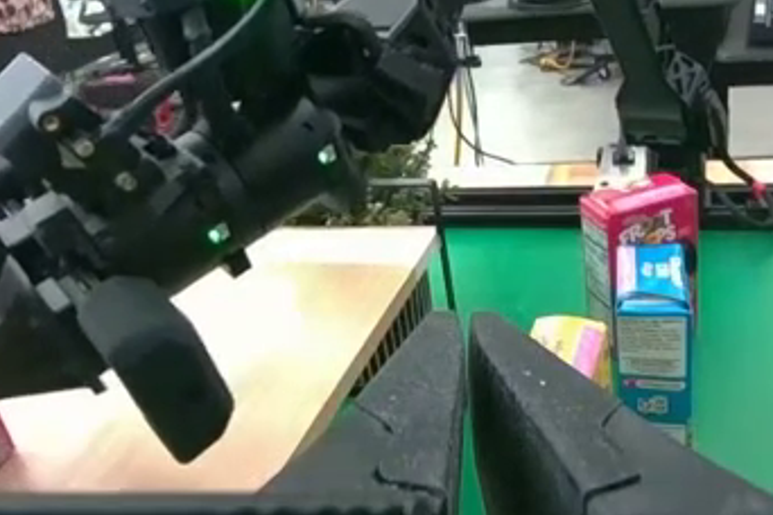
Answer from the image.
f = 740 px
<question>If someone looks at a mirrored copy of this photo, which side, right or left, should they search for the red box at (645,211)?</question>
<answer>left</answer>
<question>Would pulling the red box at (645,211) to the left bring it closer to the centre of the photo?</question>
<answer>yes</answer>
